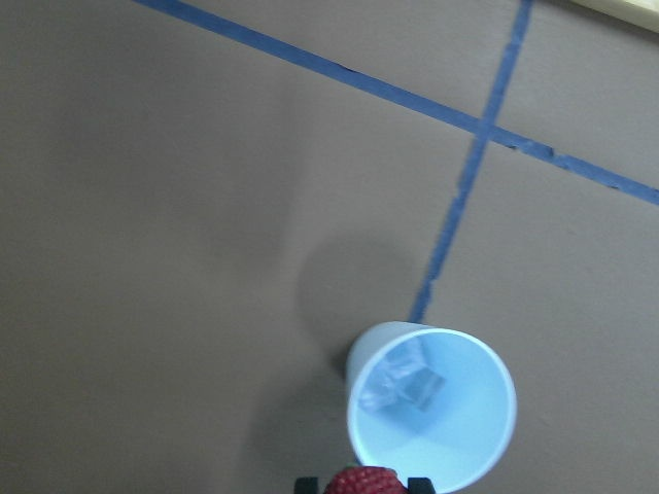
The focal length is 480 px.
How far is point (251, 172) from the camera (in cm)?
29.0
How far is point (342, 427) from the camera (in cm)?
29.8
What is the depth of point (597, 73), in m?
0.311
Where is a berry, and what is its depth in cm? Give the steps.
Position in the image: (360, 479)
Endpoints: (332, 480), (397, 480)
Span in pixels = 397 - 332 = 65 px
True span ≈ 2.1 cm
Depth = focal length × true span / span in pixels = 480 × 2.1 / 65 = 15.5 cm
